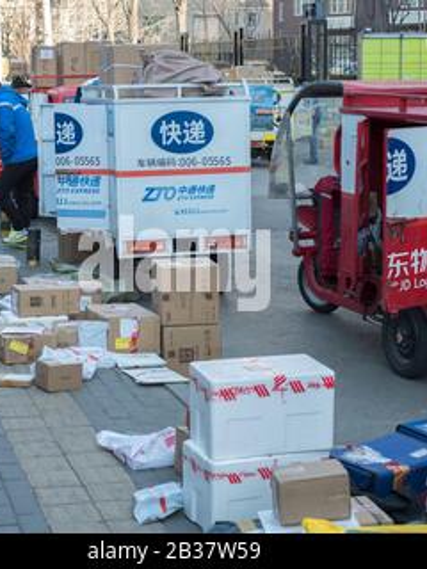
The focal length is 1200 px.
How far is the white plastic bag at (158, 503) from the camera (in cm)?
586.7
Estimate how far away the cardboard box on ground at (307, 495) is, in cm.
505.1
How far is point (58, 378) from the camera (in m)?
8.156
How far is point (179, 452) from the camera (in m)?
6.338
